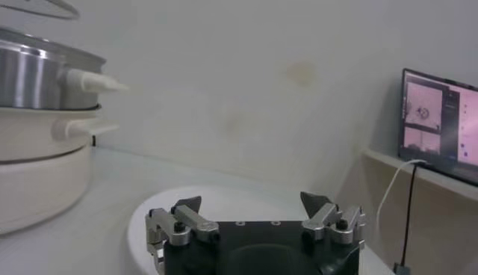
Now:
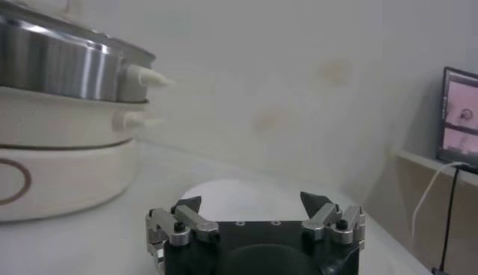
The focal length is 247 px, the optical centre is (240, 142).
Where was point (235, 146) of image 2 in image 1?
[205, 150]
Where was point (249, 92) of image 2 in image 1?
[217, 95]
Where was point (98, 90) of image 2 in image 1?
[38, 98]
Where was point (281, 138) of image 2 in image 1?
[250, 141]
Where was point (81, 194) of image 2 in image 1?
[21, 211]
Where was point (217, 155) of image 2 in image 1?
[186, 160]
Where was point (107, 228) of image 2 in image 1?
[53, 245]
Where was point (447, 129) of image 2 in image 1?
[406, 128]
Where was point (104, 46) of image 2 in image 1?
[42, 51]
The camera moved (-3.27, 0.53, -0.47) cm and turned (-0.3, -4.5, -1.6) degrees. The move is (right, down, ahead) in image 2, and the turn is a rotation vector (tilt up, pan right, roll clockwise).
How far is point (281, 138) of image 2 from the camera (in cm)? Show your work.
In image 1: (250, 141)
Lens distortion: small
Corrected for the turn = (250, 141) rotated by (0.3, 4.5, 1.6) degrees = (270, 140)
Disparity in x = 270 - 281 = -11 px
Pixels from centre = 270 - 240 = 30 px
Depth = (focal length * move right - pixels from centre * move ahead) / disparity = (247 * (-3.27) - 30 * (-0.47)) / (-11) = (-807.69 - (-14.1)) / (-11) = -793.59 / (-11) = 72.1 cm
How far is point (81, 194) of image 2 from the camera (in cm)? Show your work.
In image 1: (21, 211)
Lens distortion: small
Corrected for the turn = (21, 211) rotated by (0.3, 4.5, 1.6) degrees = (52, 200)
Disparity in x = 52 - 81 = -29 px
Pixels from centre = 52 - 240 = -188 px
Depth = (focal length * move right - pixels from centre * move ahead) / disparity = (247 * (-3.27) - (-188) * (-0.47)) / (-29) = (-807.69 - 88.36) / (-29) = -896.05 / (-29) = 30.9 cm
